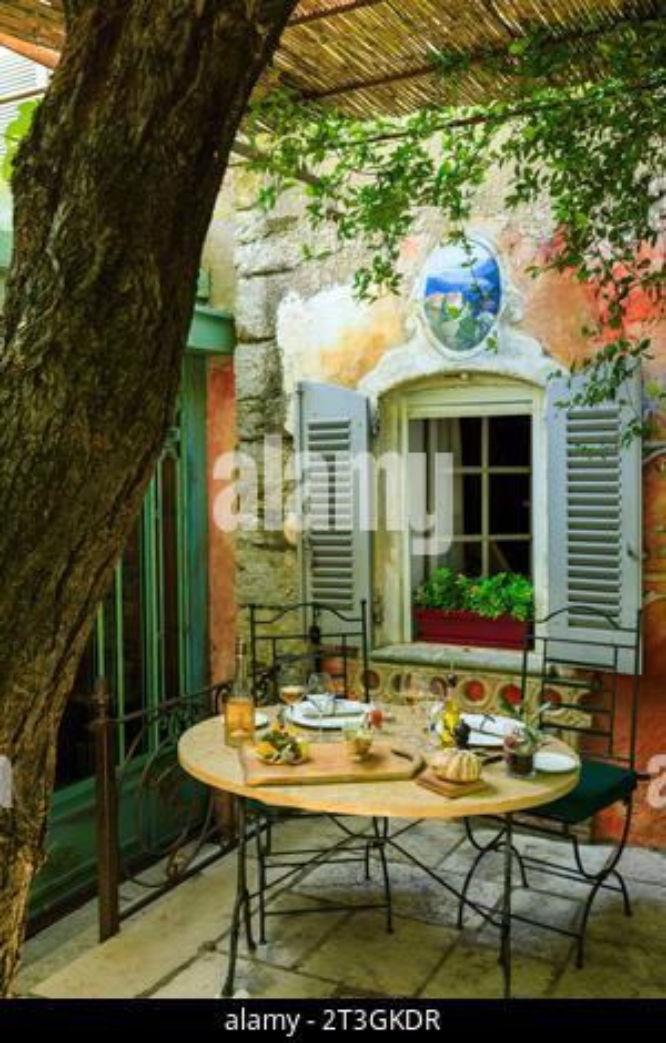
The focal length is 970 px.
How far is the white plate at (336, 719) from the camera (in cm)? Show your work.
Endpoints: (285, 715), (365, 715)
Actual span ≈ 31.8 cm
Apparent span = 365 − 285 = 80 px
Depth = focal length × actual span / apparent span = 970 × 31.8 / 80 = 385.6 cm
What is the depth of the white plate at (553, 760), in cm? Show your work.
Endpoints: (533, 760), (579, 764)
Actual span ≈ 16.1 cm
Apparent span = √((579 − 533)² + (764 − 760)²) = 46 px
Depth = focal length × actual span / apparent span = 970 × 16.1 / 46 = 339.5 cm
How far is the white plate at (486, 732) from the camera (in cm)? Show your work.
Endpoints: (463, 721), (518, 722)
Actual span ≈ 21.5 cm
Apparent span = √((518 − 463)² + (722 − 721)²) = 55 px
Depth = focal length × actual span / apparent span = 970 × 21.5 / 55 = 379.2 cm
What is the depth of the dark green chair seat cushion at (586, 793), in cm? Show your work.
Endpoints: (530, 813), (635, 772)
Actual span ≈ 43.4 cm
Apparent span = √((635 − 530)² + (813 − 772)²) = 113 px
Depth = focal length × actual span / apparent span = 970 × 43.4 / 113 = 372.5 cm
